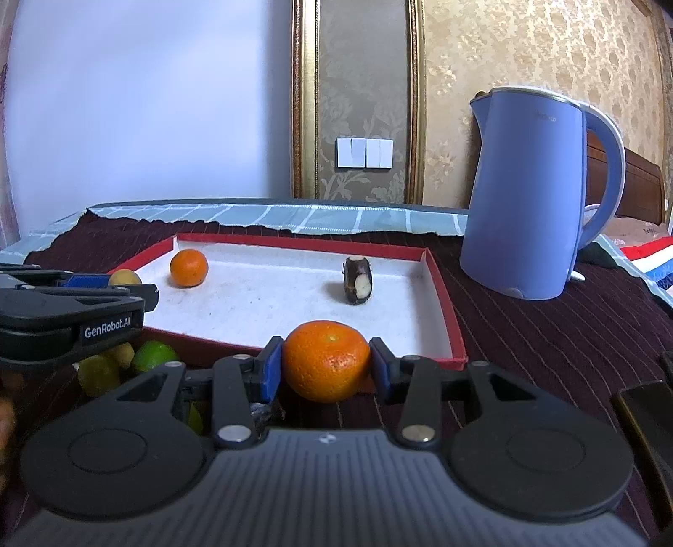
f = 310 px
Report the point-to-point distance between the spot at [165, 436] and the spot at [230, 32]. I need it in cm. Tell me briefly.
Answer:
Approximately 109.8 centimeters.
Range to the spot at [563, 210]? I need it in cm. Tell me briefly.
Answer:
Around 26.0 centimeters.
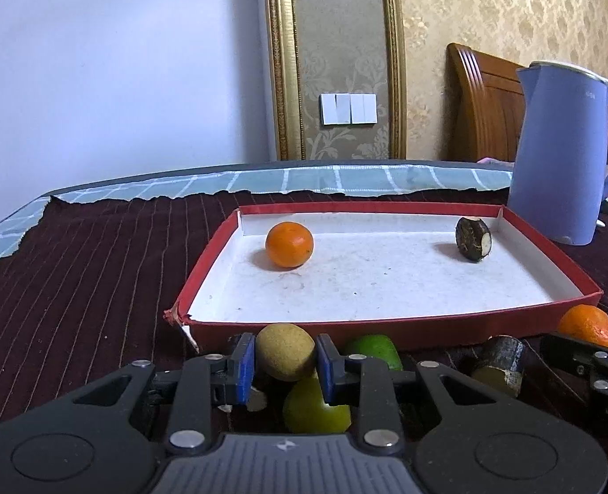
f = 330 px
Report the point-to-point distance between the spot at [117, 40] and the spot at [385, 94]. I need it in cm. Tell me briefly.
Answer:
Approximately 80.3 centimeters.
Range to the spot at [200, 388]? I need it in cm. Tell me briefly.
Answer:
Around 8.0 centimeters.
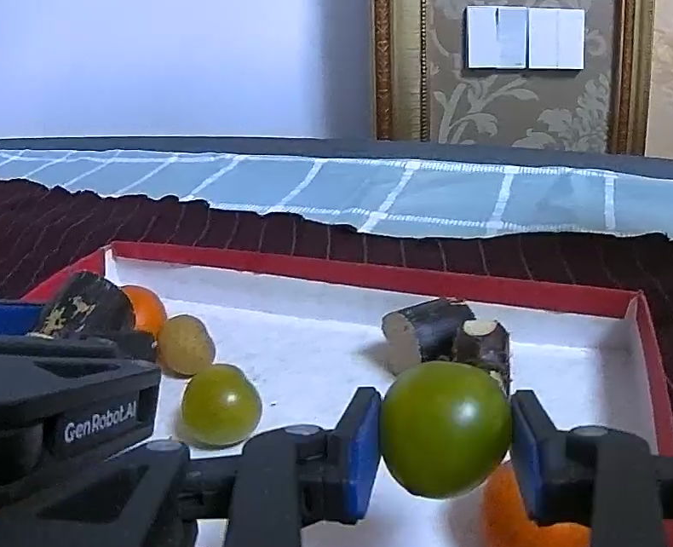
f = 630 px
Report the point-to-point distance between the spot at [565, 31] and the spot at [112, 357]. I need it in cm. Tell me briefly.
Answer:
Approximately 83.9 centimeters.
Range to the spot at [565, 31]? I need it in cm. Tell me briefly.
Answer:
Around 80.9 centimeters.
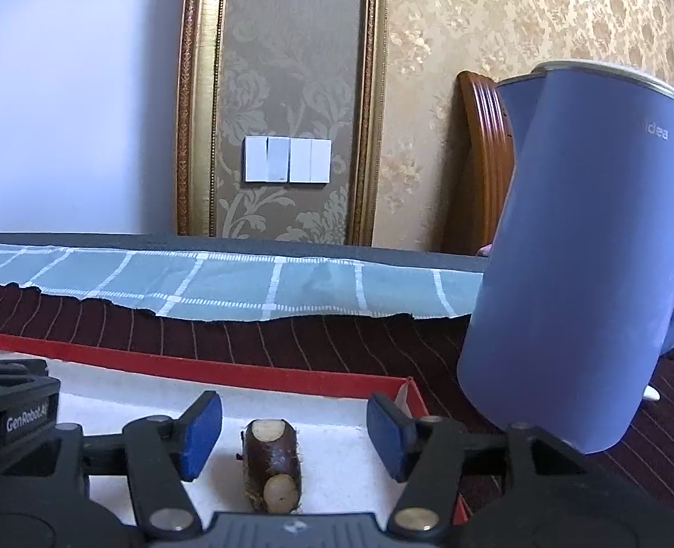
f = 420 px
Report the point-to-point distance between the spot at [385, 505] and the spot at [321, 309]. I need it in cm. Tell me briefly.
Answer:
Approximately 22.4 centimeters.
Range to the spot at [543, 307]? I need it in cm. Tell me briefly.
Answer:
Around 22.0 centimeters.
